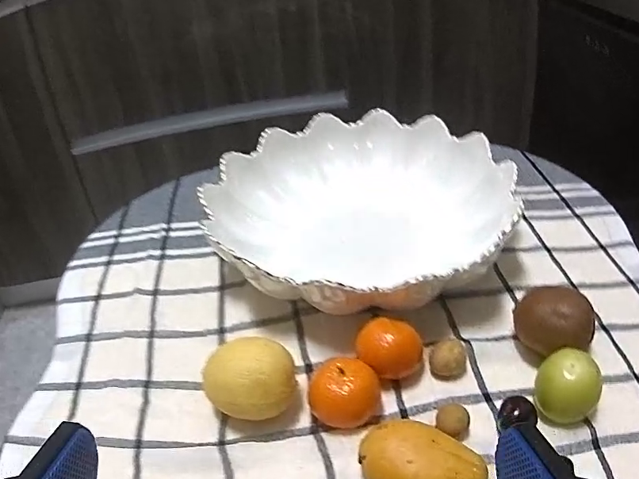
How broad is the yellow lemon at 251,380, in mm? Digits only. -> 60
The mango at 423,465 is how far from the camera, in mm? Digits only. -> 245
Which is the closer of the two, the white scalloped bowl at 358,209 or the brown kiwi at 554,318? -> brown kiwi
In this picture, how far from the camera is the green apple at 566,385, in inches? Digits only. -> 10.4
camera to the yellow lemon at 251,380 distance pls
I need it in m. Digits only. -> 0.292
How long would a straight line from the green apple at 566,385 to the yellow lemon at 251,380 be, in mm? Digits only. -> 196
